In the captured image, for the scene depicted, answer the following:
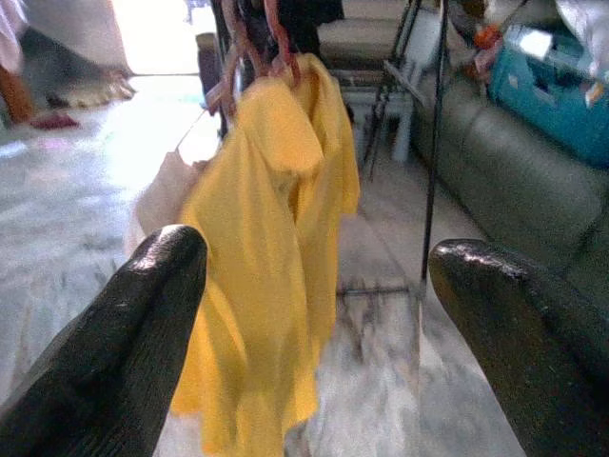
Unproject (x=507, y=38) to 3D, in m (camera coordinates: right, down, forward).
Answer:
(0.626, -0.594, 1.201)

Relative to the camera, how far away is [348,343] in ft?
3.395

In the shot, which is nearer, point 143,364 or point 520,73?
point 143,364

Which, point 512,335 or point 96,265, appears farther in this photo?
point 96,265

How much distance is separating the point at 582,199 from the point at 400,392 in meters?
0.633

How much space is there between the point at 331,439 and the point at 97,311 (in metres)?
0.899

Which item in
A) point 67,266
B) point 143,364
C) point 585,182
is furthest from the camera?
point 67,266

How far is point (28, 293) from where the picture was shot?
3.482ft

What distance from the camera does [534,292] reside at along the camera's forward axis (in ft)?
0.230

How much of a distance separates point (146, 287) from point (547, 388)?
0.237 ft

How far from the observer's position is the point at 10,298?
3.430 ft

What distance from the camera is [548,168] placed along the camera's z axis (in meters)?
1.007

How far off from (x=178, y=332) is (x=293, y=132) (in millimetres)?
299

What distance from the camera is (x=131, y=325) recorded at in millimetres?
62

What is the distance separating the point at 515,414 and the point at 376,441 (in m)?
0.890

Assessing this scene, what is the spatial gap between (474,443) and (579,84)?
0.896 m

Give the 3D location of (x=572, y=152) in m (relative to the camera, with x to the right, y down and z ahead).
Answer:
(0.677, -0.192, 0.981)

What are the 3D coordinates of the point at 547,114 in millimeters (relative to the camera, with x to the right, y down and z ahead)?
(661, -312, 1057)

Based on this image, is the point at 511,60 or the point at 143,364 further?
the point at 511,60

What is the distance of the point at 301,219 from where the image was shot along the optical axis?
0.471m

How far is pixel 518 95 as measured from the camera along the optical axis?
116.8cm

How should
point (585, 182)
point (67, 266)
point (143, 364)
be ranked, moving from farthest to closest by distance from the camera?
point (67, 266)
point (585, 182)
point (143, 364)

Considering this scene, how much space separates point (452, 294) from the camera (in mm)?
95
